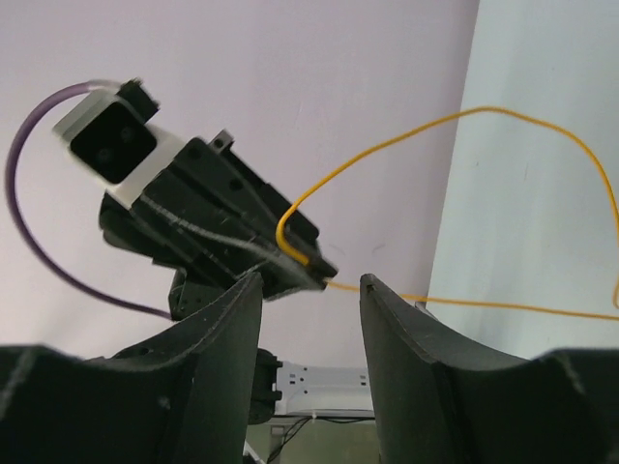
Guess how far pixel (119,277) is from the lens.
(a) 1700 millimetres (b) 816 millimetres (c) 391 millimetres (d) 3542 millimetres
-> b
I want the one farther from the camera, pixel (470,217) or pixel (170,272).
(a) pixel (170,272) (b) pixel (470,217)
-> a
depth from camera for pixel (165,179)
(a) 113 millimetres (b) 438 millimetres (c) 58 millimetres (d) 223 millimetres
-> d
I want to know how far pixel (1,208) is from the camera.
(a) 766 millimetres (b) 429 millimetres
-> a
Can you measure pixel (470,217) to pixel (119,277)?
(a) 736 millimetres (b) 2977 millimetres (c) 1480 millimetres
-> a
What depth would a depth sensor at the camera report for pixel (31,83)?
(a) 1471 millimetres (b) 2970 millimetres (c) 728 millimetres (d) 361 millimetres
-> c
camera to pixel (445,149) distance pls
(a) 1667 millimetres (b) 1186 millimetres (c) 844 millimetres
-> c
